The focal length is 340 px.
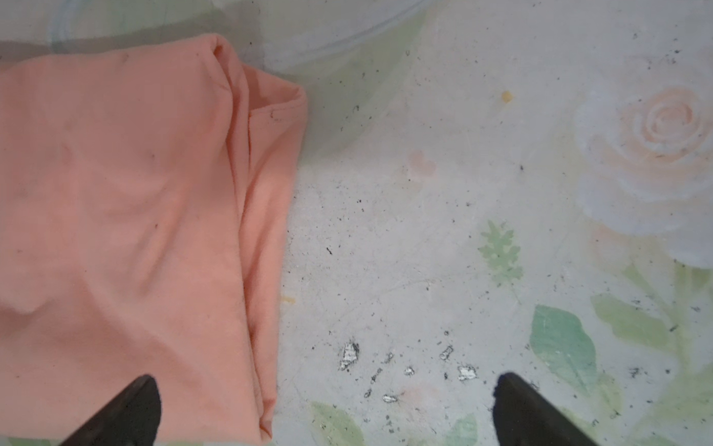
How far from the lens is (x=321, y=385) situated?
21.6 centimetres

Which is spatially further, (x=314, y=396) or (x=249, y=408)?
(x=314, y=396)

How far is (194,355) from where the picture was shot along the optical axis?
0.18 m

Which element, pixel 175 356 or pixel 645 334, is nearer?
pixel 175 356

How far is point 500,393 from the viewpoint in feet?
0.33

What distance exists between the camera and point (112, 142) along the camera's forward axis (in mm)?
180

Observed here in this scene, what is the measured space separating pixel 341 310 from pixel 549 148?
0.15m

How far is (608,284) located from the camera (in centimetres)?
20.8

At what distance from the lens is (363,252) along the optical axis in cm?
20.9

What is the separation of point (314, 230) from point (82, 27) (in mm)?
191

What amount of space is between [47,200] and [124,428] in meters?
0.17

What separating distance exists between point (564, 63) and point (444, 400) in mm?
194

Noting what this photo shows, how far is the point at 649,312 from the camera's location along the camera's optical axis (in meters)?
0.21

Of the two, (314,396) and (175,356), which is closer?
(175,356)

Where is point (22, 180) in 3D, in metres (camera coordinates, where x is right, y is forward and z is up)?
(-0.193, 0.183, 0.023)

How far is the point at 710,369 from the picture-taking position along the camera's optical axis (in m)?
0.21

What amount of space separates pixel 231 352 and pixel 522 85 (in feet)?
0.69

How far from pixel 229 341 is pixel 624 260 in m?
0.22

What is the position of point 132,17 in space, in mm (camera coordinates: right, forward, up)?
(-141, 199, 120)

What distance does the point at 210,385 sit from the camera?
18.1 centimetres

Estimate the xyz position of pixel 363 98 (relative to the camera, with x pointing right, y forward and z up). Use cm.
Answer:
(0.3, 20.1, 7.0)
